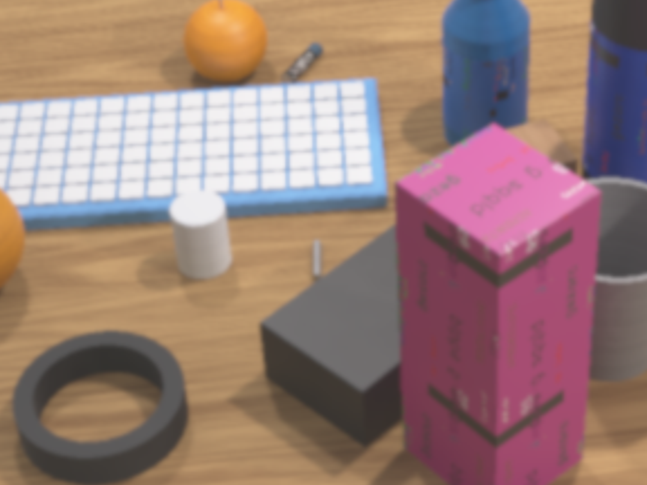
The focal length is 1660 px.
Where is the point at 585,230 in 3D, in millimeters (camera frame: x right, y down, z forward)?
(128, -6, 809)

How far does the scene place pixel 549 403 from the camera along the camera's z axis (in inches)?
34.38

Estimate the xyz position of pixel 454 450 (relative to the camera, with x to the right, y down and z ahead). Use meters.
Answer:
(0.071, 0.112, 0.898)

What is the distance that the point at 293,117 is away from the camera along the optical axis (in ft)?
3.792

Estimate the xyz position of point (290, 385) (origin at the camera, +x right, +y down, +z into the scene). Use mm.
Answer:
(-19, 84, 973)

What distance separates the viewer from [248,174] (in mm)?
1111

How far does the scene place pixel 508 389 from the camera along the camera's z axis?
0.838 m

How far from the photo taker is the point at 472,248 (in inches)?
30.94

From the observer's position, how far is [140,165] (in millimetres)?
1124

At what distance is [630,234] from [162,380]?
288mm

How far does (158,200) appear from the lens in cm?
110.0

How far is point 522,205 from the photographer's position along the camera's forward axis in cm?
79.6

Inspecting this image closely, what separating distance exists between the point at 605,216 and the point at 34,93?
46.0 cm

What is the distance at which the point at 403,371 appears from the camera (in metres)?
0.902
